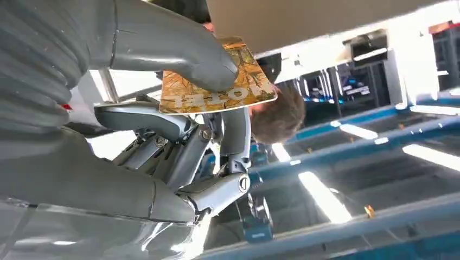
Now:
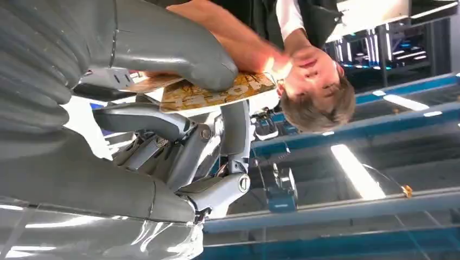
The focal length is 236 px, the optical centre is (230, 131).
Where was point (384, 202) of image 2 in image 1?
[351, 224]
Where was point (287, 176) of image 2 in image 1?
[261, 205]
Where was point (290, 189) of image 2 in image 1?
[265, 218]
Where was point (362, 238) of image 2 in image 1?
out of view
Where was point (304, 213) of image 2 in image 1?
[280, 241]
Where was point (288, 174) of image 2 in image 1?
[262, 203]
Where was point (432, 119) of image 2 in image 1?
[381, 146]
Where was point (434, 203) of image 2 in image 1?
[392, 221]
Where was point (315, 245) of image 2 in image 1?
out of view
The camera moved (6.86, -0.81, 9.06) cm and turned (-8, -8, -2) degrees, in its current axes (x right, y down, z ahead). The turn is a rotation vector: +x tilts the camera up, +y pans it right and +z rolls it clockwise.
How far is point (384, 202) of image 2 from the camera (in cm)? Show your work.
Same point in image 1: (351, 224)
Lens distortion: small
With the camera's turn undone = (351, 224) rotated by (8, 8, 2) degrees = (386, 199)
Shift in y = 199 − 202 = -3 px, too small to triangulate
Depth by eye ≈ 205.1 cm
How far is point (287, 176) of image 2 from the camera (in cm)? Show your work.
Same point in image 1: (261, 205)
Lens distortion: small
With the camera's turn undone = (261, 205) rotated by (8, 8, 2) degrees = (292, 173)
Shift in x = 292 − 287 = 5 px, too small to triangulate
Depth by eye ≈ 212.9 cm
